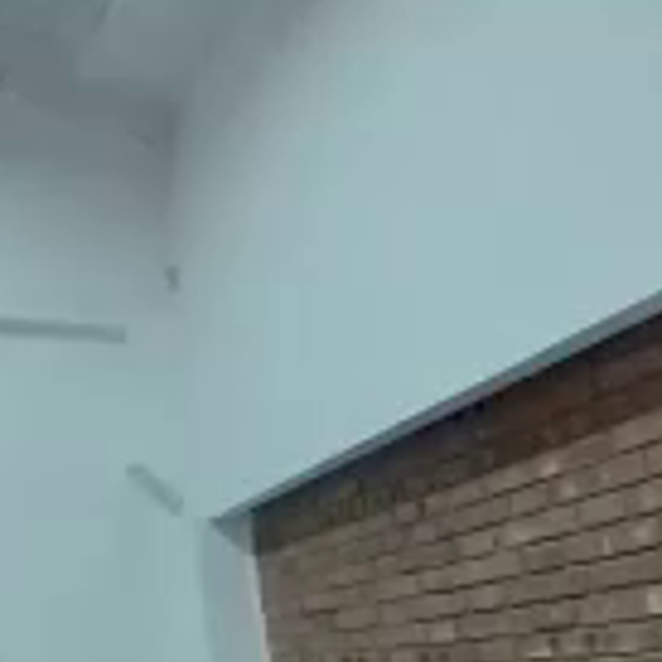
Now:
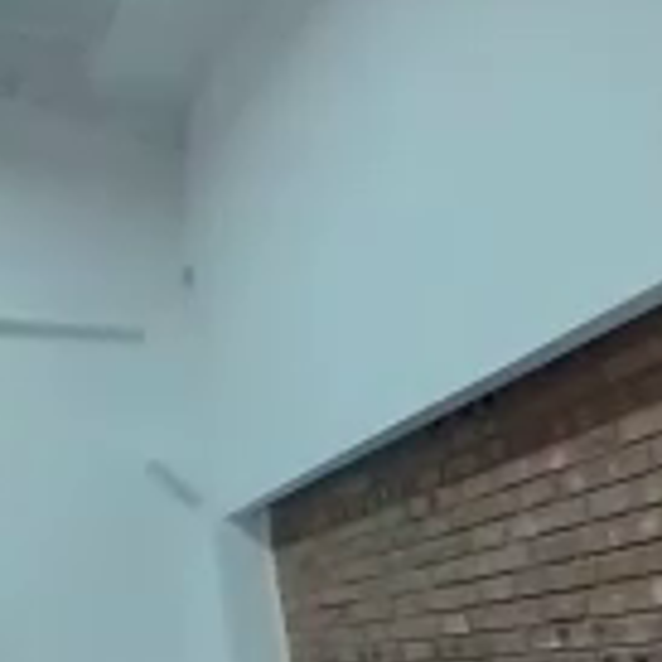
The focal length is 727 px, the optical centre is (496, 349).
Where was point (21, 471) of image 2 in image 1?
[1, 471]
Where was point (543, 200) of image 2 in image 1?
[542, 206]
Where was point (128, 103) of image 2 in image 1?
[116, 101]
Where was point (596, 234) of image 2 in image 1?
[596, 241]
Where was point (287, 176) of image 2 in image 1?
[278, 177]
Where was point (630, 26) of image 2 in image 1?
[633, 35]
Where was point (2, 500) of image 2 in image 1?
out of view
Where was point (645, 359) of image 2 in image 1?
[640, 368]
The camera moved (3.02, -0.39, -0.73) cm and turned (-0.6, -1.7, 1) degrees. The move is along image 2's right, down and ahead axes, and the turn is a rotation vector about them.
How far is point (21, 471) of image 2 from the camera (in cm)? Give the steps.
Same point in image 1: (1, 471)
Lens distortion: too large to triangulate
Estimated depth ~ 213.0 cm
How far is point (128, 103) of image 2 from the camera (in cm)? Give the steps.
Same point in image 1: (116, 101)
Lens distortion: too large to triangulate
Estimated depth ~ 278.0 cm
